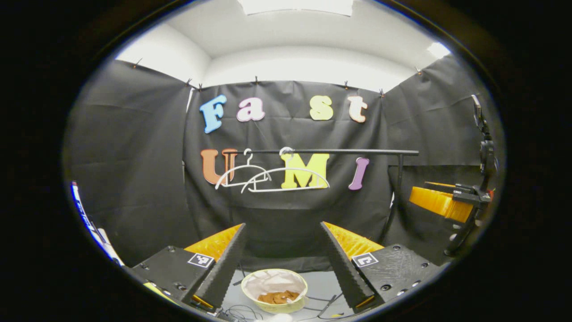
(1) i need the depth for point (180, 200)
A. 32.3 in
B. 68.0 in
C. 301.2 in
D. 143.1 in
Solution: A
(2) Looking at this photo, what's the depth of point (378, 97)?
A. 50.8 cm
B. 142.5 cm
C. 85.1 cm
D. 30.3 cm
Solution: C
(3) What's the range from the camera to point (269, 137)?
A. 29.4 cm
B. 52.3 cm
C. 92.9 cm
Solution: C
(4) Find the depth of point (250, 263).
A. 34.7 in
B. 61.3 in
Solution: A
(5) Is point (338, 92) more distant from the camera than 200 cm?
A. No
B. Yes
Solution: A
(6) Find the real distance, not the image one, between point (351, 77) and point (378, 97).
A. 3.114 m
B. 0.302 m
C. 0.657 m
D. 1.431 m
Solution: B
